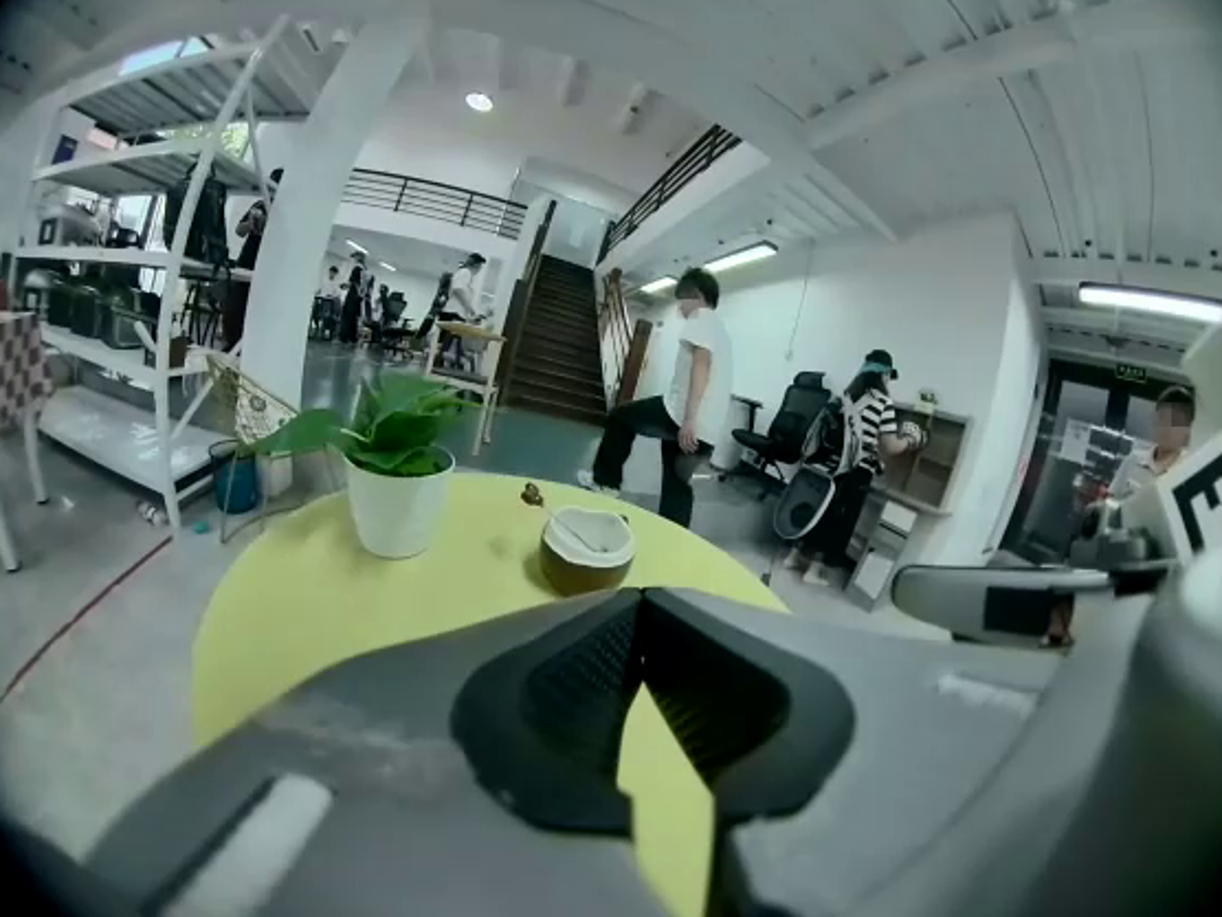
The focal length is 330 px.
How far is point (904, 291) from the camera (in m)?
1.955
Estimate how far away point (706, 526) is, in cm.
210.1
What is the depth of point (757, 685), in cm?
6.8
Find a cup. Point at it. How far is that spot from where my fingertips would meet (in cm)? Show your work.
Where the fingertips would meet: at (650, 569), depth ≈ 11.0 cm
Cup: at (587, 546), depth ≈ 32.7 cm
Forward = object depth - fingertip depth = 32.7 - 11.0 = 21.7 cm
Right of the fingertips ≈ -4.9 cm
Down from the fingertips ≈ 8.0 cm
Straight-line distance = √(forward² + right² + down²) = √(21.7² + (-4.9)² + 8.0²) = 23.6 cm
